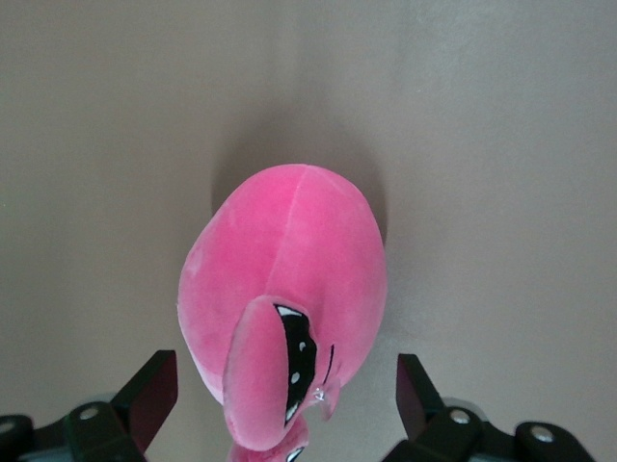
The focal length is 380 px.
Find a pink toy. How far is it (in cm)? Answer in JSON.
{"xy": [281, 298], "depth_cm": 16.6}
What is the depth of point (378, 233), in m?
0.25
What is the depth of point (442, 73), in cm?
23.6
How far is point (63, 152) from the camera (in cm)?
32.5
